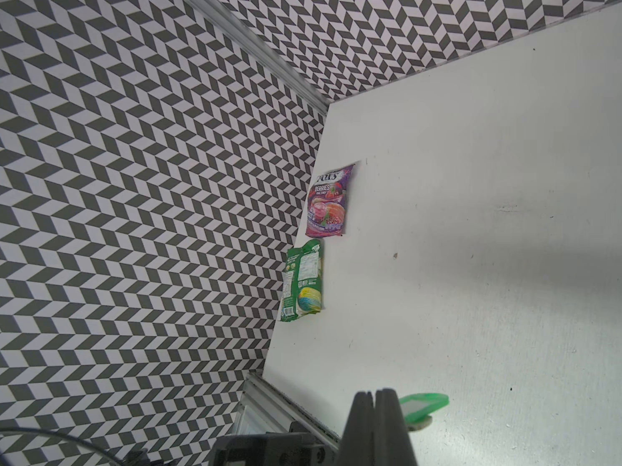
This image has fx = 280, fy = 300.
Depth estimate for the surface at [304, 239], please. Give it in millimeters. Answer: about 691mm
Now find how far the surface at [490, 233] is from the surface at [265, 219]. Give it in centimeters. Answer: about 51.5cm
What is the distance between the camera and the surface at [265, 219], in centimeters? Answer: about 73.1cm
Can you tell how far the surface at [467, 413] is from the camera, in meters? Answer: about 0.333m
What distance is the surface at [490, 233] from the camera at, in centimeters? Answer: about 36.8cm
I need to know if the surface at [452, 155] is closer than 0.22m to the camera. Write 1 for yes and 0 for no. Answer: 0
